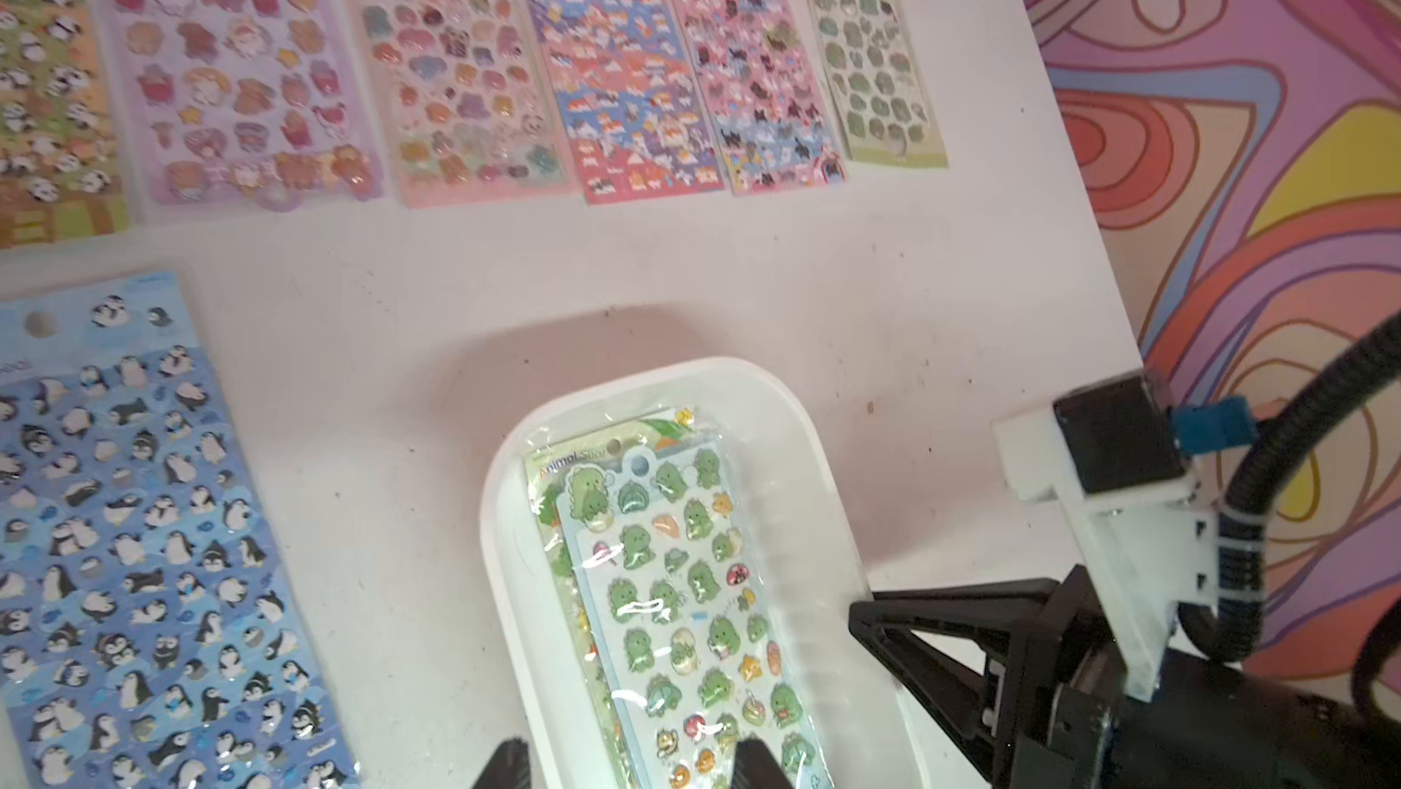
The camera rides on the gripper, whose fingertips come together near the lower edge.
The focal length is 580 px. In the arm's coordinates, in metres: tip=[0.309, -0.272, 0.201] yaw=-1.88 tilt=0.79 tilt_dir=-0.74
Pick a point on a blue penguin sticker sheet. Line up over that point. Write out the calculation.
Blue penguin sticker sheet: pixel (56, 401)
Where the gripper would land: (467, 663)
Gap right in the picture: about -0.162 m
Gap up in the picture: about 0.097 m
Picture right, in the arm's axes = (cos(yaw), sin(yaw)) = (cos(-1.88), sin(-1.88)) = (-0.304, -0.953)
Picture up, in the arm's axes = (-sin(yaw), cos(yaw)) = (0.953, -0.304)
Move = gap right * picture right + gap up * picture up = -0.162 * (-0.304, -0.953) + 0.097 * (0.953, -0.304) = (0.142, 0.125) m
Goal = tip + move = (0.309, -0.272) + (0.142, 0.125) = (0.451, -0.147) m
Length of the move = sqrt(0.142^2 + 0.125^2) = 0.189 m
Lined up before the move (within 0.02 m)? 0.189 >= 0.02, so no
